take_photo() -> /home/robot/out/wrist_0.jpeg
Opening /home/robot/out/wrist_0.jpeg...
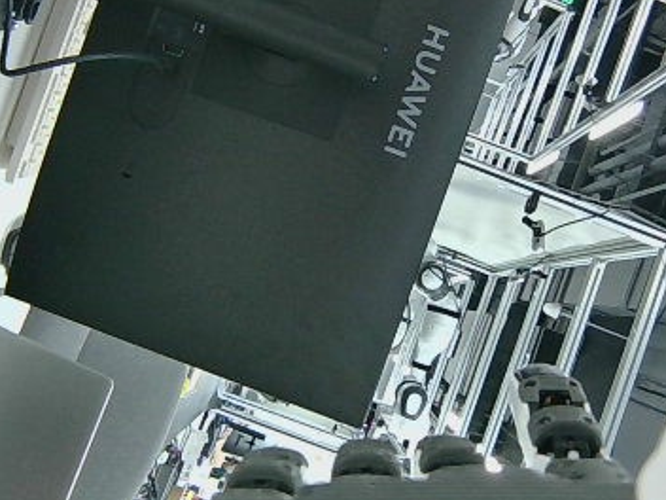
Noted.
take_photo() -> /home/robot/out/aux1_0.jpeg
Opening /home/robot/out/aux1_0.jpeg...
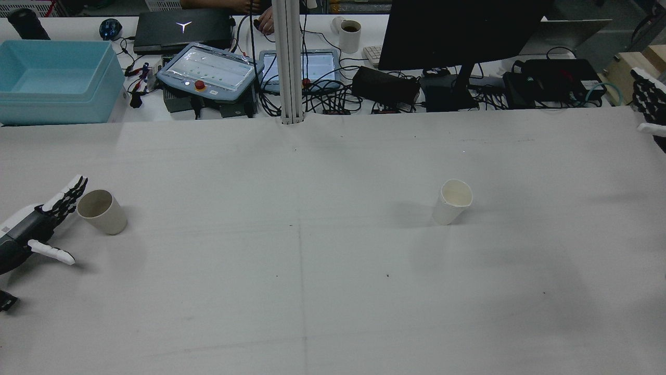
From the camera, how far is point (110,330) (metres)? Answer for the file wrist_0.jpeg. 0.718 m
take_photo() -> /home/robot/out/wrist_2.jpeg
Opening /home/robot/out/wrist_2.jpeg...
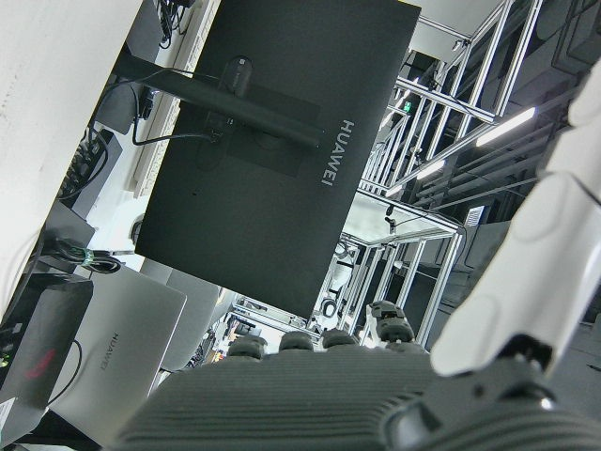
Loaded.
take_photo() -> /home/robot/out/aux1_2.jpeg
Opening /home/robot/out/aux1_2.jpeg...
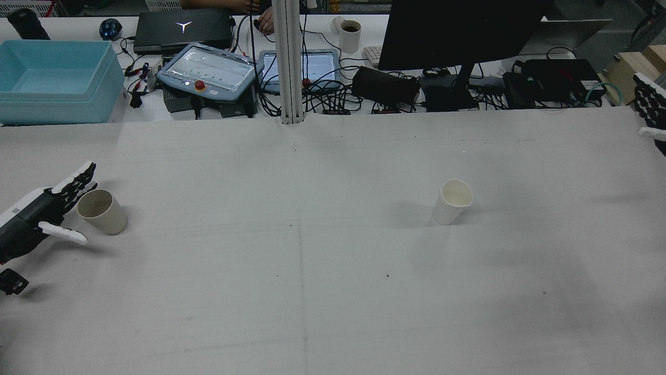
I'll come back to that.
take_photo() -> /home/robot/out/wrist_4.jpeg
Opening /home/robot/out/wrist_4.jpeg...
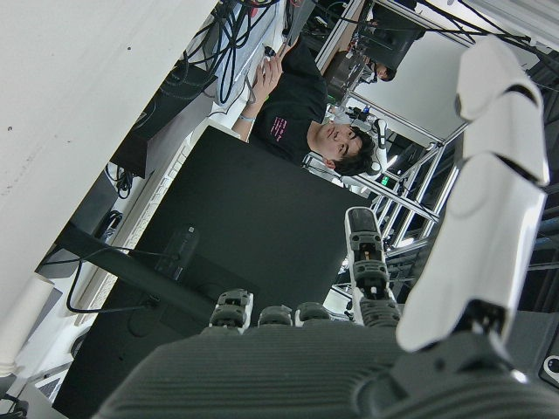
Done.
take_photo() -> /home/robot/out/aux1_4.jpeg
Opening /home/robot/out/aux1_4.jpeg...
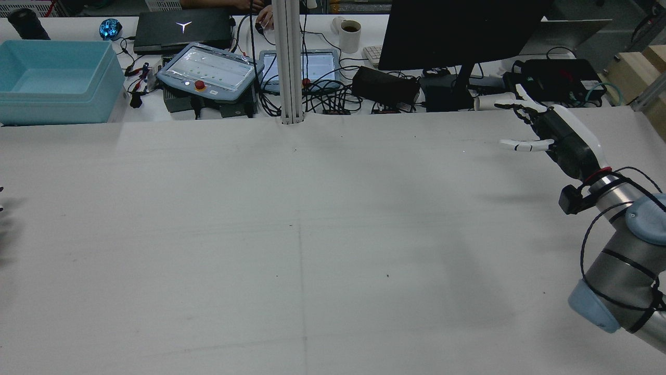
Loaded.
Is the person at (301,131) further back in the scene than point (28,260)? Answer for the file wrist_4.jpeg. yes
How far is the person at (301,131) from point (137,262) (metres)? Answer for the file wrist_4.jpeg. 1.144 m
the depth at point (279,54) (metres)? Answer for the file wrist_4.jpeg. 1.329 m
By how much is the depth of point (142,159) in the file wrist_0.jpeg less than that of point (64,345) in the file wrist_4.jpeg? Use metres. 0.157 m
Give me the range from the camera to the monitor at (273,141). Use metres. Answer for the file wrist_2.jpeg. 0.695 m
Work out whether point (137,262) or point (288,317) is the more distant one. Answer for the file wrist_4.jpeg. point (137,262)
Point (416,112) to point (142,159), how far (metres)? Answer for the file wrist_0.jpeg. 0.222 m
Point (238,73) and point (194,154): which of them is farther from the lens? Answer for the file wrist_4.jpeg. point (238,73)
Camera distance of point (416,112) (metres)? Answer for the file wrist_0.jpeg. 0.684 m
